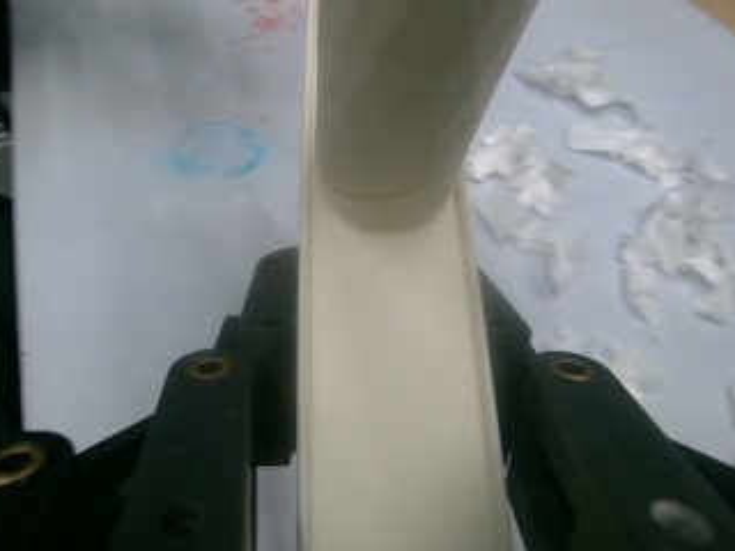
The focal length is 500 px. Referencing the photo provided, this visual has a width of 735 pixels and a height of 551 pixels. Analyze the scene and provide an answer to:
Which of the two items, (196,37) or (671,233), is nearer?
(671,233)

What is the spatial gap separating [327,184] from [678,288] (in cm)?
22.3

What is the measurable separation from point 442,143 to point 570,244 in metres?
0.198

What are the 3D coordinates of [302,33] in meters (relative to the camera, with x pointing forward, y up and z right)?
(0.338, 0.166, -0.045)

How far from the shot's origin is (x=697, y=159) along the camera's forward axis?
0.307 meters

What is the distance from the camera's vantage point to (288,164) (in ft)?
0.879

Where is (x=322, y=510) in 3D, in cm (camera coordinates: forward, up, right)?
(6.5, -3.1, -0.6)

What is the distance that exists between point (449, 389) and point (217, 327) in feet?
0.508

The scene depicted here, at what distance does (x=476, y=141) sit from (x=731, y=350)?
160mm

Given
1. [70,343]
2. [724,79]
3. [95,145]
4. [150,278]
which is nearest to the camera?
[70,343]

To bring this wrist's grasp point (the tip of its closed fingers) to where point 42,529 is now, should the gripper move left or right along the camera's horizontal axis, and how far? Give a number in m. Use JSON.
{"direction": "left", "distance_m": 0.032}

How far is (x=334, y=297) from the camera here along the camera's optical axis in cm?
8.3

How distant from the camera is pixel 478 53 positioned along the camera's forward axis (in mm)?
67

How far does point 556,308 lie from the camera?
23.6cm

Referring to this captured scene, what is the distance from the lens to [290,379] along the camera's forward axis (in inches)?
3.06

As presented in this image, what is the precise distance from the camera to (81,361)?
19.4cm

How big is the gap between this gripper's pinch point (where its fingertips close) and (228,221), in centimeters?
14.9

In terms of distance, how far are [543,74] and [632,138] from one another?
0.236 feet

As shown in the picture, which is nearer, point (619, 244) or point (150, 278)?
point (150, 278)

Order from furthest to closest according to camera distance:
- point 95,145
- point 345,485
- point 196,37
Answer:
point 196,37, point 95,145, point 345,485

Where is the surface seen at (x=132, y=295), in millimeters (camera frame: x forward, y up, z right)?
(213, -9, -105)

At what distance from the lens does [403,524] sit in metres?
0.065

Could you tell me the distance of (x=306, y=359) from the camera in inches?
3.00

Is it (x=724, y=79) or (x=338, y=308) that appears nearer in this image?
(x=338, y=308)

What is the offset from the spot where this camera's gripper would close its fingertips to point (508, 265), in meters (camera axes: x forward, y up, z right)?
(0.134, 0.011, 0.068)

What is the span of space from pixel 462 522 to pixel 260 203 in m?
0.208

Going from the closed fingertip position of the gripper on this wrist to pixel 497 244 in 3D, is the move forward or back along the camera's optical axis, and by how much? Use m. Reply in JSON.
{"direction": "forward", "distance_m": 0.140}
